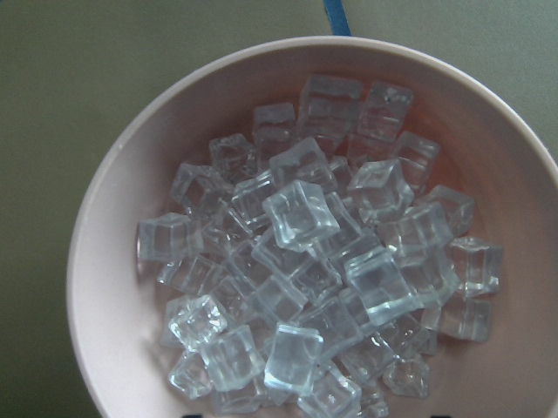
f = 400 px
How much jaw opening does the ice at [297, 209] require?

about 1.0 inches

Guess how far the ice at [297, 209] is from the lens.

about 6.7 inches

